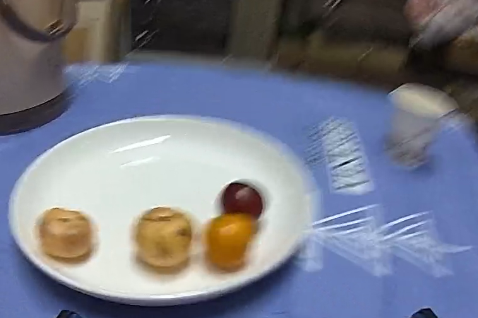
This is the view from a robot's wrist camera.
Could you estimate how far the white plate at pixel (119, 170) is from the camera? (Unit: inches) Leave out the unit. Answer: 15.2
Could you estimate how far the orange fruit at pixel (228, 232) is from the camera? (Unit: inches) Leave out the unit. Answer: 10.8
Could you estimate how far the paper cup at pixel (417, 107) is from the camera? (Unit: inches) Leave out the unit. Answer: 16.1
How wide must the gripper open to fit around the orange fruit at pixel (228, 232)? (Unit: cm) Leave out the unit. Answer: 3.3
